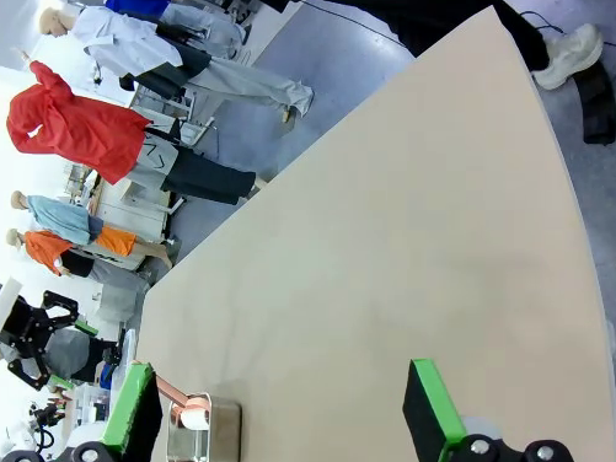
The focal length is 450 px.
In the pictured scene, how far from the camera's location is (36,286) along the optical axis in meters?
4.030

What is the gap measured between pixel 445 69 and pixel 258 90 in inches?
86.16

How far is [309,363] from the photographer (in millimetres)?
524

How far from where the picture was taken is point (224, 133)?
12.775 ft

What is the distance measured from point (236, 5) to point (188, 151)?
270.5 cm

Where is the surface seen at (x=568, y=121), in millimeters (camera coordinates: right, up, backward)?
(812, 351, -1195)

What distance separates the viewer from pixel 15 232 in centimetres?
373.5

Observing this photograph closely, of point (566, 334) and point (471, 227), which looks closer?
point (566, 334)

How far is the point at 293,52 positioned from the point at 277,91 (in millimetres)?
774

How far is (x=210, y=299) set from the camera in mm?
831

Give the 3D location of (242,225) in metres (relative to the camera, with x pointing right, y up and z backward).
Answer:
(-0.118, 0.010, -0.801)

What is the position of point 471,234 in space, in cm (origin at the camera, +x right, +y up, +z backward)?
(14.8, -0.2, -38.5)

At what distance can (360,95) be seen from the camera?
2.208 metres

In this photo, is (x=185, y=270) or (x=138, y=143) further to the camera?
(x=138, y=143)

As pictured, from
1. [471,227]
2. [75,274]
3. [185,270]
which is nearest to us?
[471,227]

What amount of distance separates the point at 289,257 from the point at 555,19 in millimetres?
1360

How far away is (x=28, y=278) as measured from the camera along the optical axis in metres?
3.994

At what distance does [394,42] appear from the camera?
209.7cm

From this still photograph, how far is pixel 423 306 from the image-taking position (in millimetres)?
408

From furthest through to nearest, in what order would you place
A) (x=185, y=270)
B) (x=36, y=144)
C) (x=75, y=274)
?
(x=75, y=274), (x=36, y=144), (x=185, y=270)

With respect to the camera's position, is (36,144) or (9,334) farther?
(36,144)

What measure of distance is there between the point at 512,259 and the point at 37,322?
600mm

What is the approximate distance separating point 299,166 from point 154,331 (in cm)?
65.8
